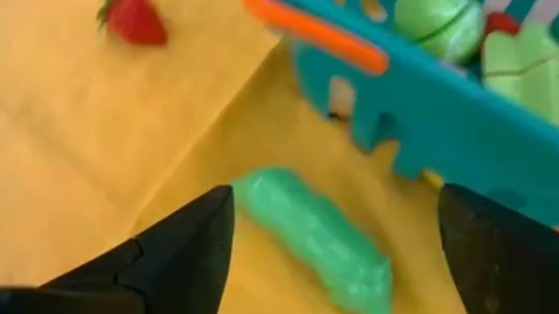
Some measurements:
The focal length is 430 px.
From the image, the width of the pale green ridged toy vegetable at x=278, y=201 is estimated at 2.6 centimeters.
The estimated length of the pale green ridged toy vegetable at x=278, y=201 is 8.6 centimeters.
